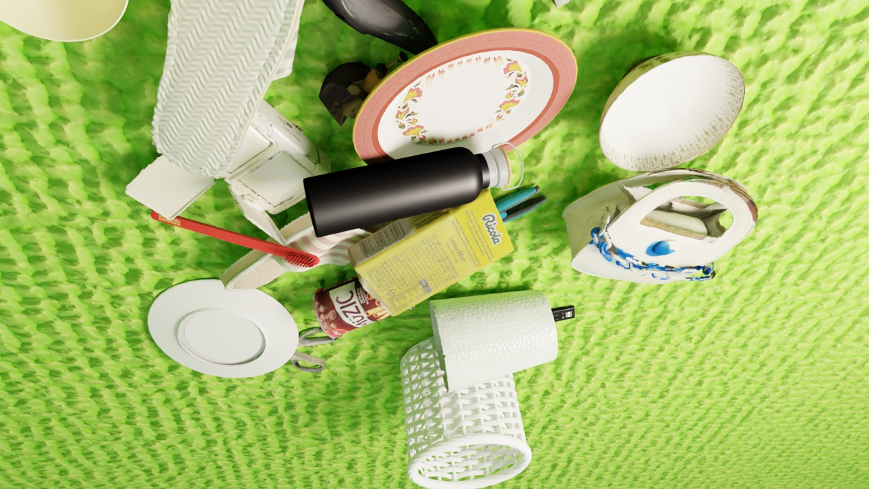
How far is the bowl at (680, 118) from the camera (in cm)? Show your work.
Opposite edges: (602, 111), (740, 111)
Physical span parallel to the image plane ≈ 14.3 cm
Apparent span = 740 − 602 = 138 px
Focal length ≈ 620 px
Depth = focal length × physical span ÷ apparent span = 620 × 14.3 ÷ 138 = 64.2 cm
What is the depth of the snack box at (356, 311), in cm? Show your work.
Opposite edges: (319, 327), (380, 302)
Physical span parallel to the image plane ≈ 8.9 cm
Apparent span = √((380 − 319)² + (327 − 302)²) = 66 px
Depth = focal length × physical span ÷ apparent span = 620 × 8.9 ÷ 66 = 83.6 cm
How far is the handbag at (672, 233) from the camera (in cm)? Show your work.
Opposite edges: (568, 237), (758, 216)
Physical span parallel to the image plane ≈ 22.8 cm
Apparent span = √((758 − 568)² + (237 − 216)²) = 191 px
Depth = focal length × physical span ÷ apparent span = 620 × 22.8 ÷ 191 = 74.0 cm
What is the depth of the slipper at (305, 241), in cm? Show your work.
Opposite edges: (224, 271), (371, 232)
Physical span parallel to the image plane ≈ 18.1 cm
Apparent span = √((371 − 224)² + (271 − 232)²) = 152 px
Depth = focal length × physical span ÷ apparent span = 620 × 18.1 ÷ 152 = 73.8 cm
